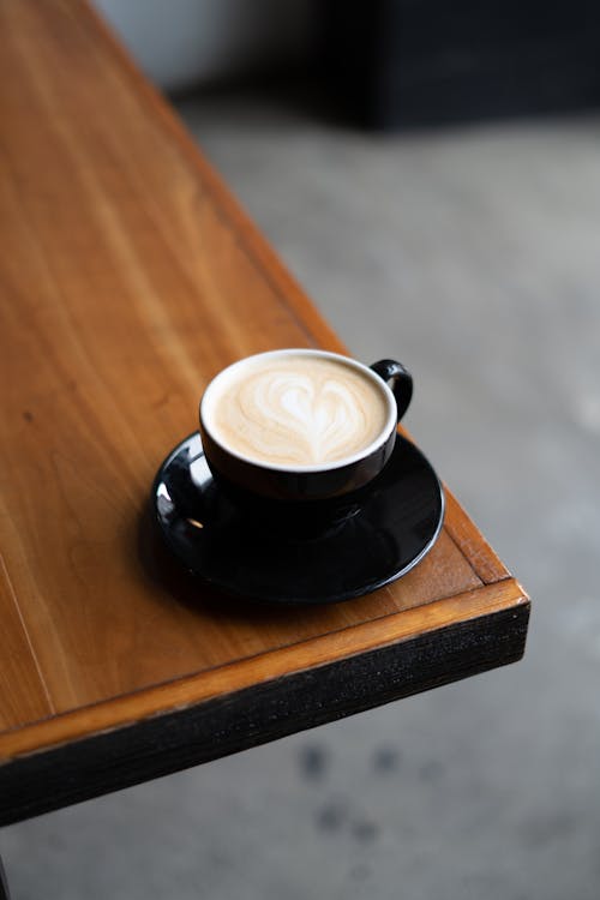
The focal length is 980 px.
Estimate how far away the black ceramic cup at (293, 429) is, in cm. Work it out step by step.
Edges: (198, 409), (408, 409)
Physical span: about 11.8 cm
Apparent span = 408 - 198 = 210 px
Distance from the camera = focal length * physical span / apparent span = 980 * 11.8 / 210 = 55.1 cm
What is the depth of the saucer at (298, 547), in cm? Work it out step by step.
Edges: (154, 514), (443, 519)
Physical span: about 17.5 cm
Apparent span = sqrt((443 - 154)^2 + (519 - 514)^2) = 289 px
Distance from the camera = focal length * physical span / apparent span = 980 * 17.5 / 289 = 59.3 cm
